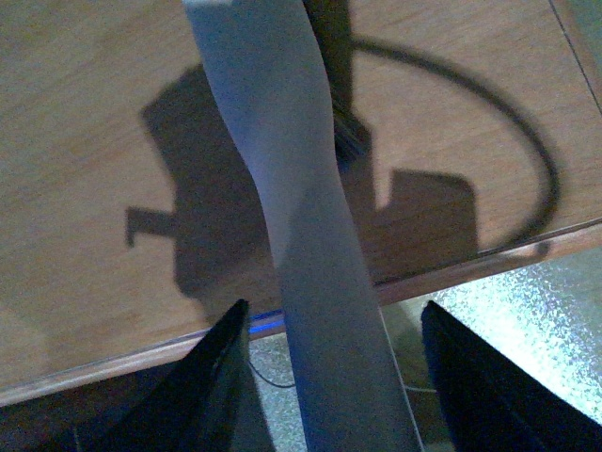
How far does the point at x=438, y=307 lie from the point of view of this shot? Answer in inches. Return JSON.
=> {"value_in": 3.8}
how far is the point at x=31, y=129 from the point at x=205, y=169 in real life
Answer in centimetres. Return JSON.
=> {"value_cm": 13.5}
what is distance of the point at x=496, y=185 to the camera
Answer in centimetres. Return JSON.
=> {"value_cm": 15.4}
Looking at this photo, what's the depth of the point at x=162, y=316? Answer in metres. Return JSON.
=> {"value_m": 0.201}
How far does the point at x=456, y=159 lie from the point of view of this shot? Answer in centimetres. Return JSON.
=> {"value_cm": 15.9}
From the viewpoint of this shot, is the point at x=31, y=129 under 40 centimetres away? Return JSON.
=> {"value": true}
